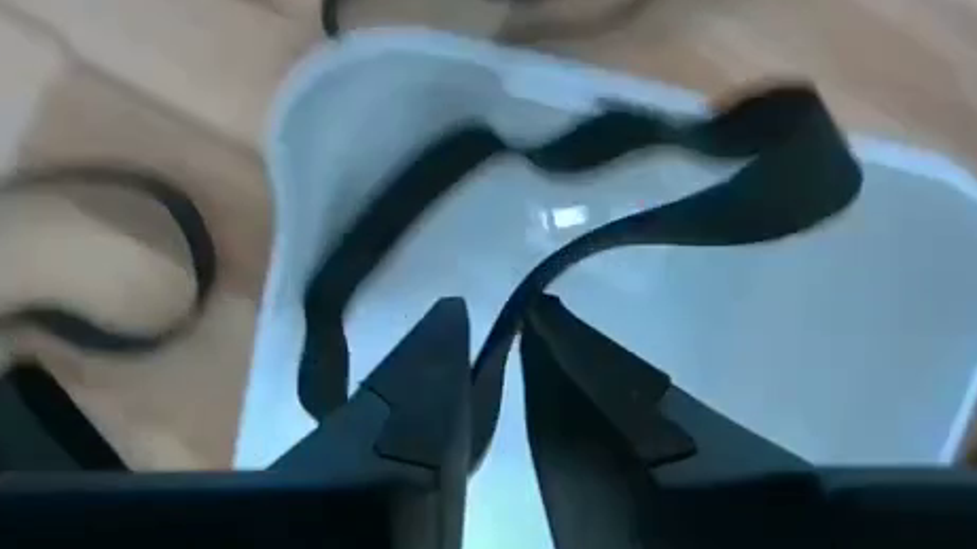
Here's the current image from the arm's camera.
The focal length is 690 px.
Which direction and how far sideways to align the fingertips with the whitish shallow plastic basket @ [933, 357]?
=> 143 millimetres right
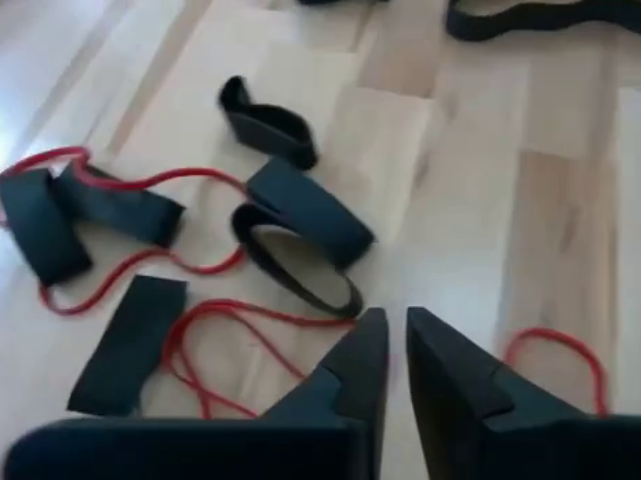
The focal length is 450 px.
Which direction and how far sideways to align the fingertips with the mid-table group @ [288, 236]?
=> 39 millimetres left
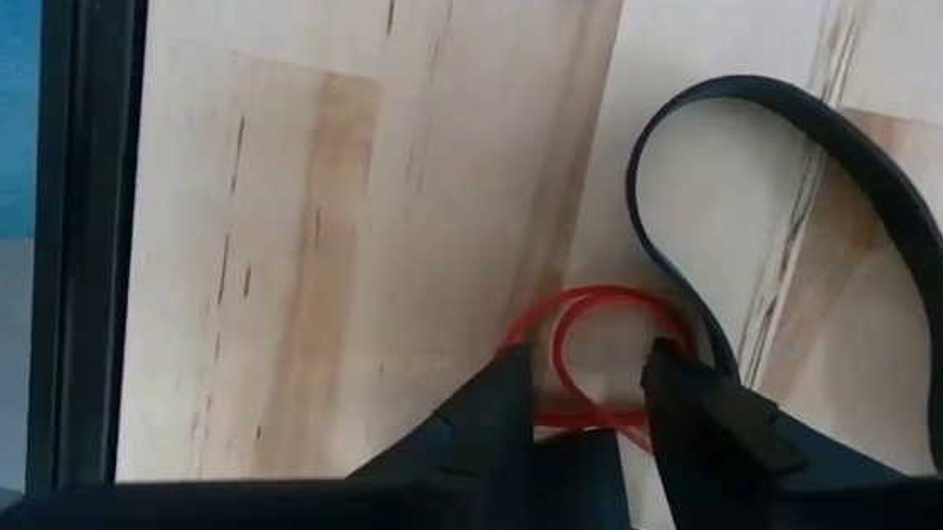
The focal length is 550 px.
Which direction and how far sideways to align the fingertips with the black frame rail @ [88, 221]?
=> 110 millimetres left
